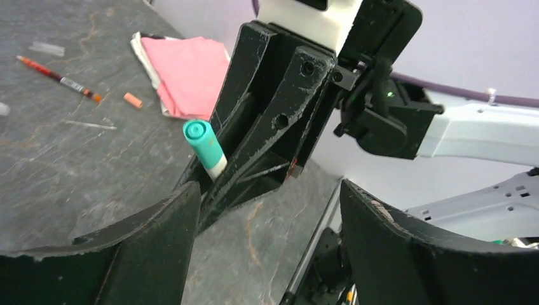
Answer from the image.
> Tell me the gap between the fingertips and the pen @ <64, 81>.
443 millimetres
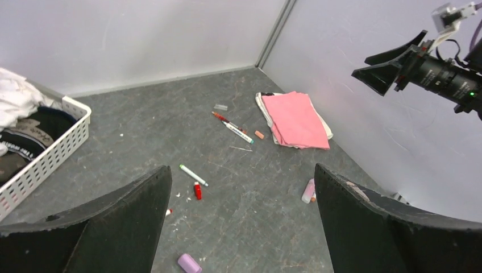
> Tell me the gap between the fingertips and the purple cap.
372 millimetres
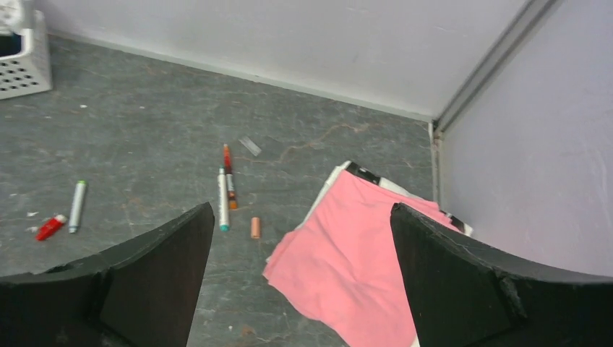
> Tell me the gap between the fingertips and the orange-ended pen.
355 millimetres
